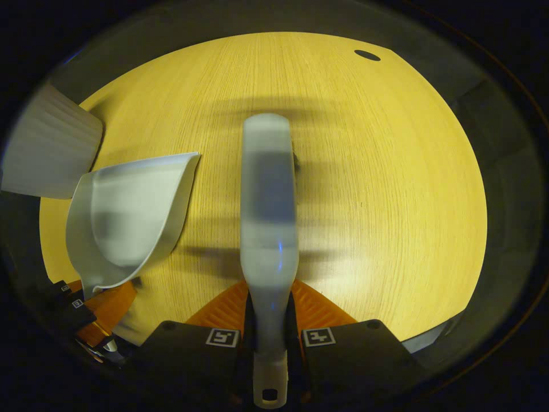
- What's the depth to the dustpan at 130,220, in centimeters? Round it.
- The dustpan at 130,220 sits about 17 cm away.
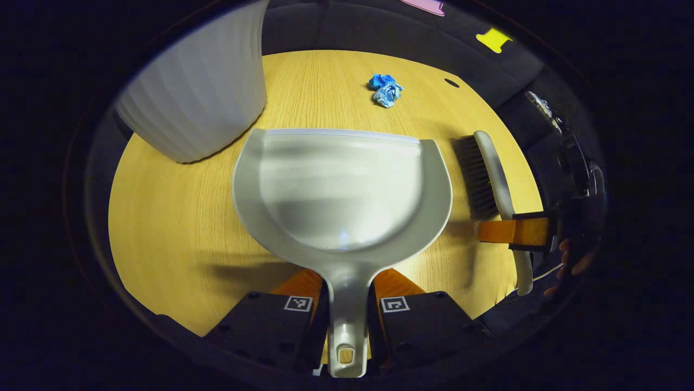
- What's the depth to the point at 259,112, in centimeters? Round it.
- The point at 259,112 sits about 18 cm away.
